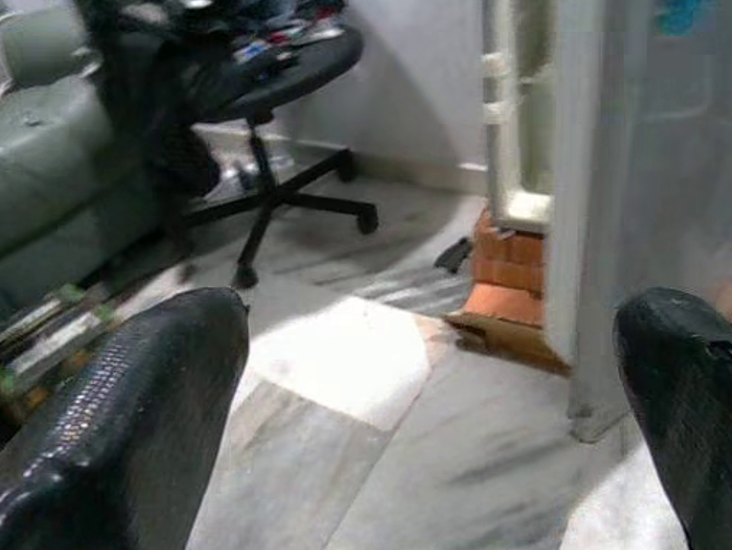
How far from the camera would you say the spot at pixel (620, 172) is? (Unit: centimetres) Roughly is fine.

61 cm.

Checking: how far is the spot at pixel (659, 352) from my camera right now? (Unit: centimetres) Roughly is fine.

8 cm.

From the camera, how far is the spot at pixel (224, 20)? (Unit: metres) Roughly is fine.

1.14 m.

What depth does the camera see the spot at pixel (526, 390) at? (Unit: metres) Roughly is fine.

1.02 m.

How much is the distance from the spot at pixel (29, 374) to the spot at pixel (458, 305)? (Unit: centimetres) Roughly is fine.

81 cm.

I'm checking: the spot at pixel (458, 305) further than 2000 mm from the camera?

No.

